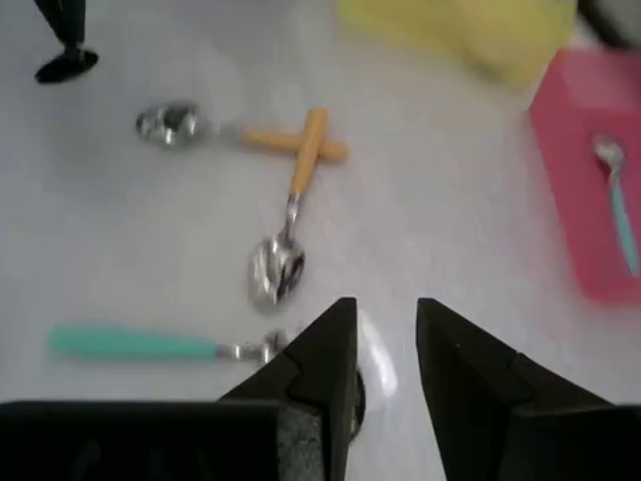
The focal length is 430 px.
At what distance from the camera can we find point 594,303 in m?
0.373

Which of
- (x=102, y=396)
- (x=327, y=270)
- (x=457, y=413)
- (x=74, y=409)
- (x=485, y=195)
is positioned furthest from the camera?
(x=485, y=195)

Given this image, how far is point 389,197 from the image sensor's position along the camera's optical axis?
0.397 m

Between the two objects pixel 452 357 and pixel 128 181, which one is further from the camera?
pixel 128 181

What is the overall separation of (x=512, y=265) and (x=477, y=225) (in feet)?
0.157

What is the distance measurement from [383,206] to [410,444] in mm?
198

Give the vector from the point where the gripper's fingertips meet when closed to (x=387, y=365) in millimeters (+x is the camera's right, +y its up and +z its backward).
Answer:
(35, -78, -223)

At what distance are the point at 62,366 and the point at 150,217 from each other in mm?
127

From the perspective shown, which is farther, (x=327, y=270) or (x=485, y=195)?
(x=485, y=195)

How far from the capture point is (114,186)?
0.372 meters

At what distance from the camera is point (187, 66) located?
43.8 centimetres

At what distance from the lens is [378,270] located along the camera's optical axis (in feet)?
1.198

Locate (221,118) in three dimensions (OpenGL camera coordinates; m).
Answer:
(-0.093, 0.115, -0.415)

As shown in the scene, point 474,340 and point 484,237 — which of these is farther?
point 484,237

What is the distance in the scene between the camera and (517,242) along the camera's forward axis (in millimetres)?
391

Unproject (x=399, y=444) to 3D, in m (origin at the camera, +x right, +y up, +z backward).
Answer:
(0.058, -0.147, -0.308)

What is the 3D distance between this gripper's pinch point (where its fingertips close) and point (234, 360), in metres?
0.238

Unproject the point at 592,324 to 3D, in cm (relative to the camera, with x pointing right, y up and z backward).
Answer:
(23.9, -7.4, -36.4)

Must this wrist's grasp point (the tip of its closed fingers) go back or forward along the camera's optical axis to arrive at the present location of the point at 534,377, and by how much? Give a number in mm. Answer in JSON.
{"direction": "back", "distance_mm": 44}

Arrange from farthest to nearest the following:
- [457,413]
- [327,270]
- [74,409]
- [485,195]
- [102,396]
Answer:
[485,195], [327,270], [102,396], [457,413], [74,409]

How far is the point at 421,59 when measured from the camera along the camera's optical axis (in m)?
0.480

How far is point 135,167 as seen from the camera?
1.255ft

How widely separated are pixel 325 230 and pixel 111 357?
0.188m

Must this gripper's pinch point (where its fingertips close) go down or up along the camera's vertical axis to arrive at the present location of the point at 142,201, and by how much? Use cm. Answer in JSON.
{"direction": "up", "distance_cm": 5.2}

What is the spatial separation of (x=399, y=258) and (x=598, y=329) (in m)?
0.186

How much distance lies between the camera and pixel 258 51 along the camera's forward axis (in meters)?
0.456

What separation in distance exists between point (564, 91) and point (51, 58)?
490mm
